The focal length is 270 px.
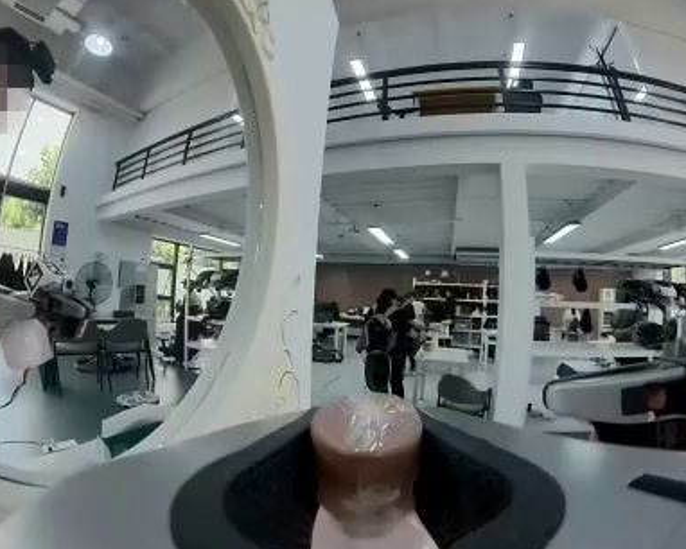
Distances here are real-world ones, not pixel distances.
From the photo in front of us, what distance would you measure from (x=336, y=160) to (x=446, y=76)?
1593 millimetres

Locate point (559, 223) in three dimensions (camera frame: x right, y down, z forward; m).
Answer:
(3.274, -0.796, 3.400)

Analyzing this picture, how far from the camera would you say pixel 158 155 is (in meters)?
3.90

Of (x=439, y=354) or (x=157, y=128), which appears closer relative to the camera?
(x=439, y=354)

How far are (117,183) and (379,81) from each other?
192.31 inches

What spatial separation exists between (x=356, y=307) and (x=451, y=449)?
551.9 centimetres

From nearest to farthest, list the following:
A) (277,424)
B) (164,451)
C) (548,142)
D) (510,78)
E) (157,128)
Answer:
(164,451)
(277,424)
(548,142)
(510,78)
(157,128)

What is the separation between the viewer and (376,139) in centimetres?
238.6

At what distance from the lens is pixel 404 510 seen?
0.09m

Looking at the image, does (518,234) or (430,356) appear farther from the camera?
(430,356)

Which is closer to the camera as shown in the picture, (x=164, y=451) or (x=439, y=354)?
(x=164, y=451)

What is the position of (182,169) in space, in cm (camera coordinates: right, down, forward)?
(-229.8, -149.8, 345.4)

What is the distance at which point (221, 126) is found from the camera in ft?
11.36

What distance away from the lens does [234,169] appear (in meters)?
3.12

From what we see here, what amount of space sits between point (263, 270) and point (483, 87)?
312.4 cm

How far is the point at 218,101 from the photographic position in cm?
357.1

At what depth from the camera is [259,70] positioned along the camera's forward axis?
33.4 cm

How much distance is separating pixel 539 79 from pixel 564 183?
1.21 m

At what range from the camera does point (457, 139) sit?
2.16 metres

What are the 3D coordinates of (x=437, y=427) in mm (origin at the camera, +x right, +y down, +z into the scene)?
(33, 55, 86)

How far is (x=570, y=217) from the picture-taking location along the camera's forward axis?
10.373ft

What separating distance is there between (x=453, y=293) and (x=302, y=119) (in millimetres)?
5069

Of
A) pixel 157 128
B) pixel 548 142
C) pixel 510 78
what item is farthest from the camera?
pixel 157 128
